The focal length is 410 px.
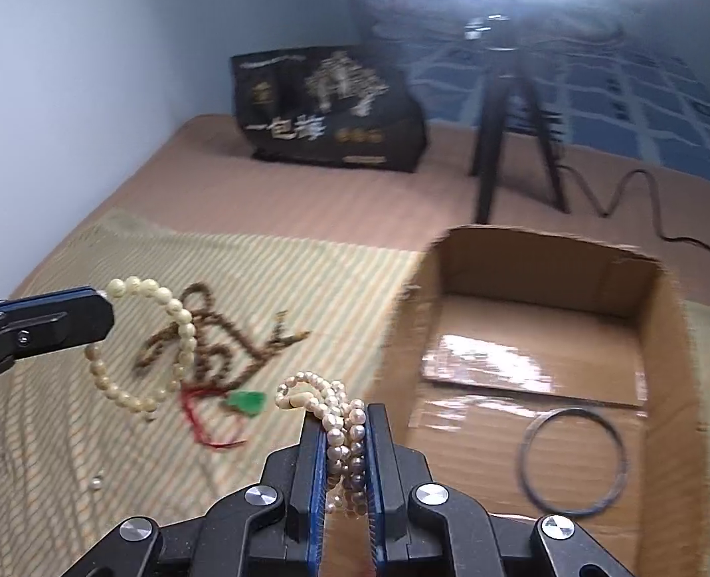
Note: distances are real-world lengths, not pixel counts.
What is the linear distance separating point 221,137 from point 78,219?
264mm

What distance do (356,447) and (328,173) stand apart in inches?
16.26

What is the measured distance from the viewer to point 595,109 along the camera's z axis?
566 mm

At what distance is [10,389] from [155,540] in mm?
417

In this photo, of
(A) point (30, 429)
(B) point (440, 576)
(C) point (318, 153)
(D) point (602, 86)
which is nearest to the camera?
(B) point (440, 576)

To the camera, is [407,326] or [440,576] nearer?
[440,576]

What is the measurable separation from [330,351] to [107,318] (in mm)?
180

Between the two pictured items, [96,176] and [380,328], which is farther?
[96,176]

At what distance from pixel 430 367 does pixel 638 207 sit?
12.06 inches

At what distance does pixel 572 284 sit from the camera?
0.261 meters

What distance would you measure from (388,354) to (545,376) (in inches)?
4.46

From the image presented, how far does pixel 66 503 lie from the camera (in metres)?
0.226

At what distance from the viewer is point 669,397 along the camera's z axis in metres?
0.183

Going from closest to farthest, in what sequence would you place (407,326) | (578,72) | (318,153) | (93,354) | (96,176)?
(93,354) < (407,326) < (318,153) < (96,176) < (578,72)

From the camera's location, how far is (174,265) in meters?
0.390

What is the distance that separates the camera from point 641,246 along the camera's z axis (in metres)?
0.318

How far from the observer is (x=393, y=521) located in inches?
2.76

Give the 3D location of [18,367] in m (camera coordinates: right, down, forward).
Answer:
(-0.368, 0.081, 0.329)

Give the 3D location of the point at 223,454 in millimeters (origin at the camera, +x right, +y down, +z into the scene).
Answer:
(-87, 109, 244)

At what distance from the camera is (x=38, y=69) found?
0.381 m

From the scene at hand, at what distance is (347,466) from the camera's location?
0.105m

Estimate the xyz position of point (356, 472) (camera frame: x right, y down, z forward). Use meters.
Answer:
(0.001, 0.051, 0.105)

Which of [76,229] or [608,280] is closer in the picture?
[608,280]
